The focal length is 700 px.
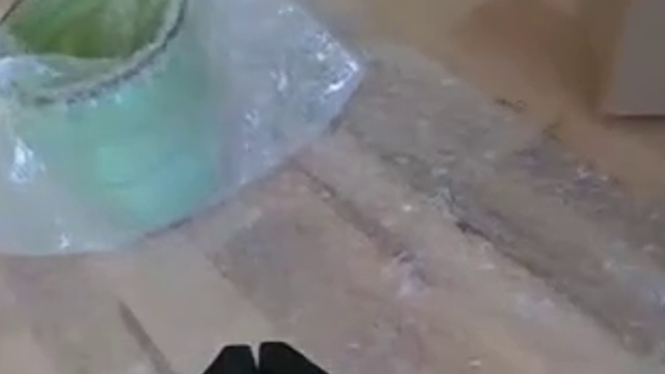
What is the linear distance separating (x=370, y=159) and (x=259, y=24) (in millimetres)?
84

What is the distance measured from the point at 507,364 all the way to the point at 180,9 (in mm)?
188

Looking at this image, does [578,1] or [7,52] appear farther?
[578,1]

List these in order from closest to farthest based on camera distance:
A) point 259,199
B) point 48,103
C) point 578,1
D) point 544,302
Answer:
point 48,103 < point 544,302 < point 259,199 < point 578,1

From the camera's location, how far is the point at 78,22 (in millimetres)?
299

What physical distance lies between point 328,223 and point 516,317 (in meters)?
0.092

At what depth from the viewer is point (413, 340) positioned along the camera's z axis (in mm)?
291

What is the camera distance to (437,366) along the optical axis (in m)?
0.283

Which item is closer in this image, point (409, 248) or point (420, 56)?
point (409, 248)

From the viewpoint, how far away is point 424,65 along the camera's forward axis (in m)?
0.390

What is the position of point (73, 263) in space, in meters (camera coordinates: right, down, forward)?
(-0.131, 0.038, 0.334)

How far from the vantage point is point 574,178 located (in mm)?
333

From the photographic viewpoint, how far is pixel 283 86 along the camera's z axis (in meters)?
0.348

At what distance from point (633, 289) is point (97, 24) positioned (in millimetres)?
247

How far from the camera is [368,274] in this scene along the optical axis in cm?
31.3

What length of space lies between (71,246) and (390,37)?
20.8cm

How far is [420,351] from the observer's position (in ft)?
0.944

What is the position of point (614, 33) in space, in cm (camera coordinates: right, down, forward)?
(11.6, -6.3, 32.8)

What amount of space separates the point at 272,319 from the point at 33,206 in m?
0.116

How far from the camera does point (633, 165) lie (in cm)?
33.3

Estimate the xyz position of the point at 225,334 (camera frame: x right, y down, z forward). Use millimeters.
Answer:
(-47, 65, 301)

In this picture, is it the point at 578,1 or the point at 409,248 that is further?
the point at 578,1

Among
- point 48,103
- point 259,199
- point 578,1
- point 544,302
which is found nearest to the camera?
point 48,103
